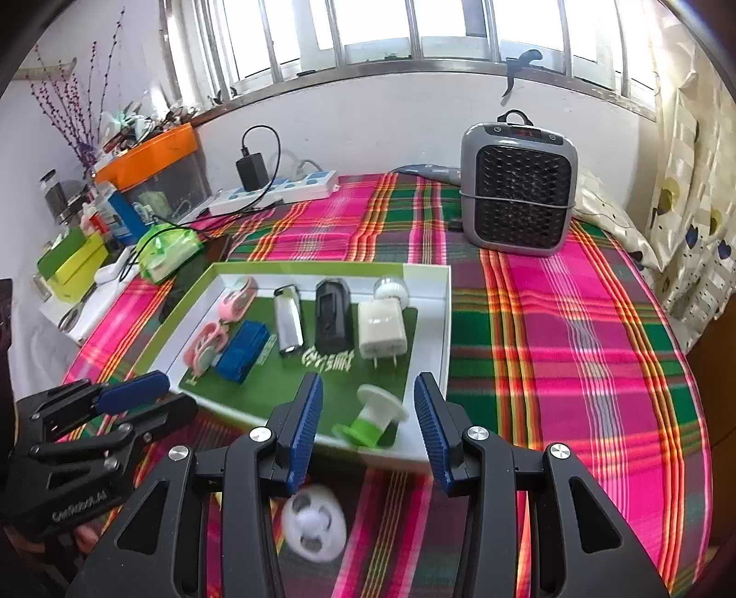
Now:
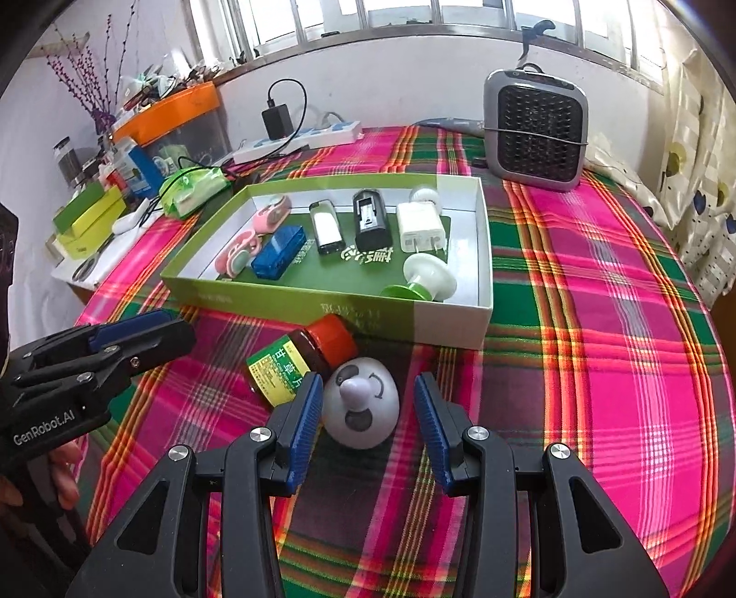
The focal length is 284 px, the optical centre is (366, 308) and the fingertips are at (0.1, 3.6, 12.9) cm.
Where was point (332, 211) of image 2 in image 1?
[296, 300]
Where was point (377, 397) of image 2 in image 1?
[325, 529]
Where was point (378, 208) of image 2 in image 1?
[339, 307]
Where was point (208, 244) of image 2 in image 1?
[177, 331]
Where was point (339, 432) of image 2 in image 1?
[296, 548]
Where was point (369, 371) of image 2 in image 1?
[319, 503]
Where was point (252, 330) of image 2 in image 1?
[221, 435]
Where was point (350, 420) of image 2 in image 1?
[304, 543]
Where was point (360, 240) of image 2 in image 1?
[319, 346]
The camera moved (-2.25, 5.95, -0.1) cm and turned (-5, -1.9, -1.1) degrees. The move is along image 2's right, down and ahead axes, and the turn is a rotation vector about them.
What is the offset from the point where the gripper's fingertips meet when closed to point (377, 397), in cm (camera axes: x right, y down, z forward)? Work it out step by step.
Same point in image 1: (325, 529)
Lens distortion: too large to triangulate
Depth: about 11.7 cm
Right of the camera = (x - centre x) * depth / focal length = (377 - 366) * 11.7 / 284 = 0.5 cm
Down from the camera = (y - centre y) * depth / focal length = (397 - 308) * 11.7 / 284 = 3.7 cm
From the fingertips = (right, down, depth) - fingertips = (0.5, 3.7, 11.7) - (0.1, 3.6, 12.9) = (0.4, 0.1, -1.2) cm
If I closed now, would that point be between the fingertips? yes
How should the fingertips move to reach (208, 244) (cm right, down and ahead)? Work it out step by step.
Same point in image 1: (177, 331)
Lens distortion: too large to triangulate
Depth: about 23.5 cm
Right of the camera: about -15.0 cm
Down from the camera: about -6.1 cm
From the fingertips = (right, down, depth) - fingertips = (-15.0, -6.1, 23.5) - (0.1, 3.6, 12.9) = (-15.1, -9.7, 10.6) cm
If I closed now, would that point be between the fingertips? no
